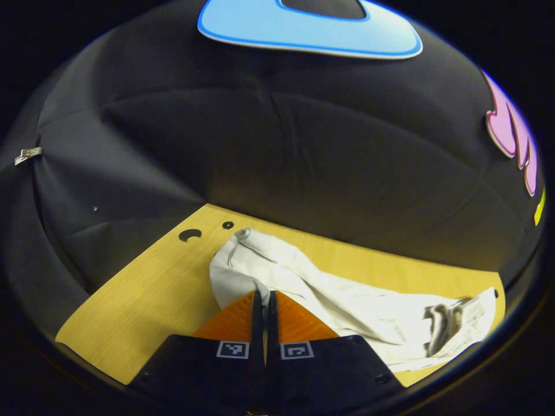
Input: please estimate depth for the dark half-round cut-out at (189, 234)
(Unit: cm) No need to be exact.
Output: 32
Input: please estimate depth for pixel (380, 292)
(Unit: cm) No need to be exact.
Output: 23
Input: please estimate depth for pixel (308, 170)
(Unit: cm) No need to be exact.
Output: 25
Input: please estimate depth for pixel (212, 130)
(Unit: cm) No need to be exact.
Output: 23
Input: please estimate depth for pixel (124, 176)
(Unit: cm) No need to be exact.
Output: 31
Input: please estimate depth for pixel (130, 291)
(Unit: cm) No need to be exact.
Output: 17
